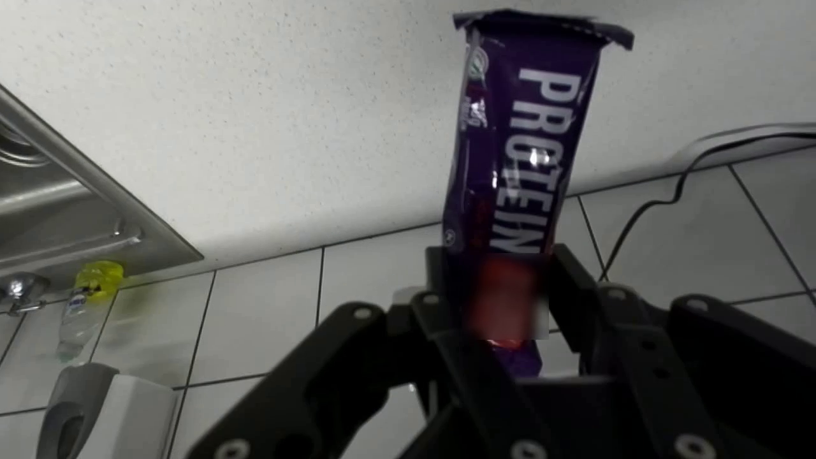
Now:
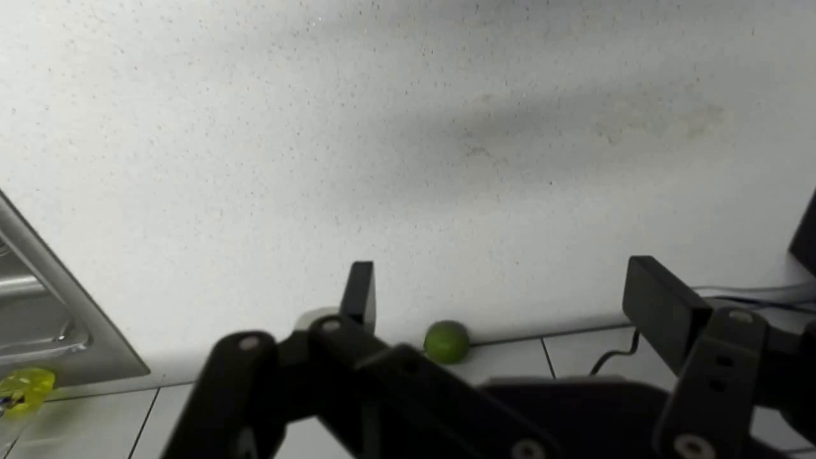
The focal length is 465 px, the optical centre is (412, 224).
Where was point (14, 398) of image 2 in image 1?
[91, 287]
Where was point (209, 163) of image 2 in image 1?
[204, 42]
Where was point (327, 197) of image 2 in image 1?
[334, 66]
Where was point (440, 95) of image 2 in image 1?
out of view
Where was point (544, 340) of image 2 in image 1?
[581, 198]
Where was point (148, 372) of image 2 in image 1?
[202, 258]
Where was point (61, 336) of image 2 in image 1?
[116, 232]
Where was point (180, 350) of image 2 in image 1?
[224, 236]
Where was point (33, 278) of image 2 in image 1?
[77, 182]
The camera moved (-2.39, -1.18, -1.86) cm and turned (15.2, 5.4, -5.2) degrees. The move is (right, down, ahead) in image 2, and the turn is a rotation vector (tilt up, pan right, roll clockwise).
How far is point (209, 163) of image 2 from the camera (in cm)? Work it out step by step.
In image 1: (204, 42)
Lens distortion: small
Without the rotation = (204, 42) rotated by (-15.2, -5.4, 5.2) degrees = (178, 150)
Parallax in x = 178 - 209 = -31 px
Pixels from centre = 178 - 412 = -234 px
Depth = (focal length · move right - pixels from centre · move ahead) / parallax = (465 · (-2.39) - (-234) · (-1.86)) / (-31) = (-1111.35 - 435.24) / (-31) = -1546.59 / (-31) = 49.9 cm
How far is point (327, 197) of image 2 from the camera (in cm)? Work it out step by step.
In image 1: (334, 66)
Lens distortion: small
Without the rotation = (334, 66) rotated by (-15.2, -5.4, 5.2) degrees = (302, 185)
Parallax in x = 302 - 327 = -25 px
Pixels from centre = 302 - 412 = -110 px
Depth = (focal length · move right - pixels from centre · move ahead) / parallax = (465 · (-2.39) - (-110) · (-1.86)) / (-25) = (-1111.35 - 204.6) / (-25) = -1315.95 / (-25) = 52.6 cm
